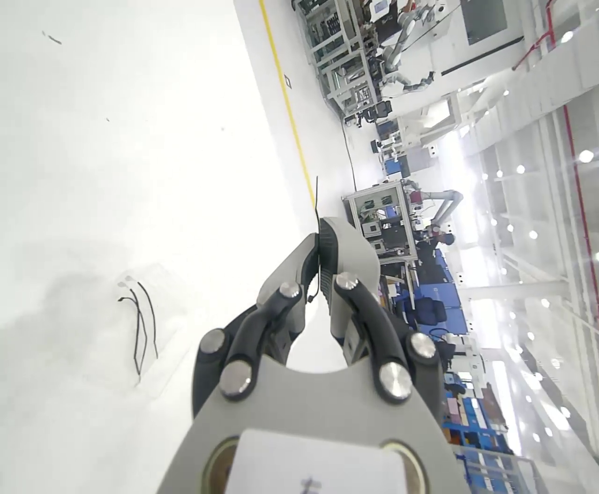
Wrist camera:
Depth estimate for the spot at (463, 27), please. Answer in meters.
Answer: 4.32 metres
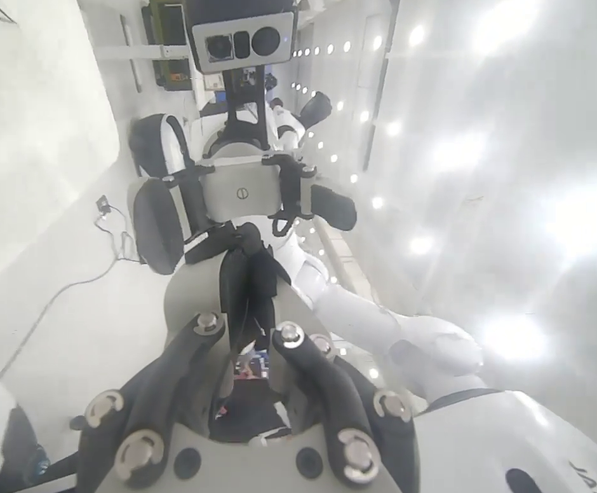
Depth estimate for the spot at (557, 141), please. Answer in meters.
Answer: 3.67 metres
